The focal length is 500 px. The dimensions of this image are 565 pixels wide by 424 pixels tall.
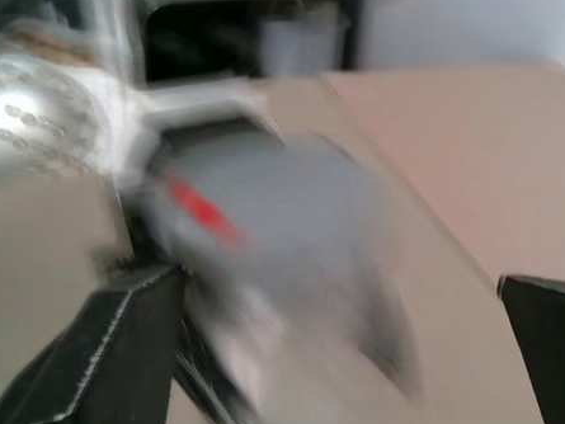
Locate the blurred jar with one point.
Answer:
[279,277]

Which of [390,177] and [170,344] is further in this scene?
[390,177]

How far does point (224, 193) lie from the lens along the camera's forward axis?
4.50 inches

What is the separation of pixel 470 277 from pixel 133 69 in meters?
0.296

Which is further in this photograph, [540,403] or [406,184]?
[406,184]

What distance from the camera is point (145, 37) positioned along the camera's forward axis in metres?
0.140

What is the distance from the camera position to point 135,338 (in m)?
0.073

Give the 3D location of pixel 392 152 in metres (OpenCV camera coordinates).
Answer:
(0.114, -0.060, 0.513)

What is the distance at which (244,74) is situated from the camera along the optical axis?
0.559 feet

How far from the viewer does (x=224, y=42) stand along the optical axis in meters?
0.155

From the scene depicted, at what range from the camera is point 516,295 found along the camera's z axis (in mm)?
94

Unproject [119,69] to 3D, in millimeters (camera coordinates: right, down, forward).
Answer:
(-46, -40, 146)

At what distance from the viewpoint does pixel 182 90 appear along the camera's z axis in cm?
16.2

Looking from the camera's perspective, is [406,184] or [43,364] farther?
[406,184]

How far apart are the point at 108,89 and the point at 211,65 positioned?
1.26 inches

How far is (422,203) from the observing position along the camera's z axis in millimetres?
440

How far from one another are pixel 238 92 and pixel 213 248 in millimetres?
79

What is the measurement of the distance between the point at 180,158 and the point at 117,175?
0.117 ft
